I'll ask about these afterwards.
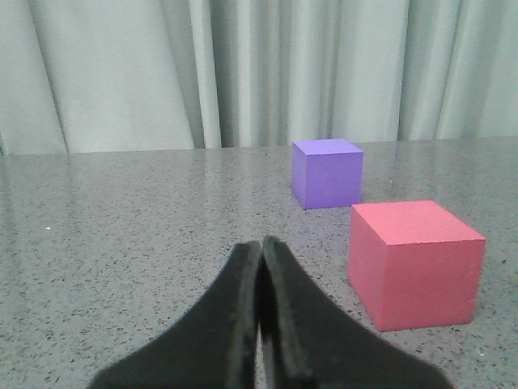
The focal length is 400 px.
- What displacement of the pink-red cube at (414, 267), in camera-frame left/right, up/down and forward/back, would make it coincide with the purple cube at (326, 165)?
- left 21 mm, up 63 mm and forward 172 mm
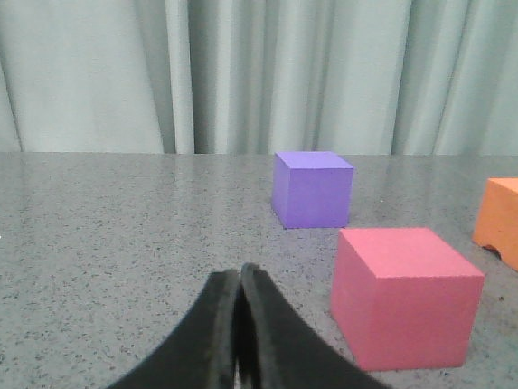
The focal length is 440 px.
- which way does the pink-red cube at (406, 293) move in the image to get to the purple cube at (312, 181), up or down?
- up
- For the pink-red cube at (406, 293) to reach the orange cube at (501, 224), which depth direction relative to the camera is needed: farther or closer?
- farther
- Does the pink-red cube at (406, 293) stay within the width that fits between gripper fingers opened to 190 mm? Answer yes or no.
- yes
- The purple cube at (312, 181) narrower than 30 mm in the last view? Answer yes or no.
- no
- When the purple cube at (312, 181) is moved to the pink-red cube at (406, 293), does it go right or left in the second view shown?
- right
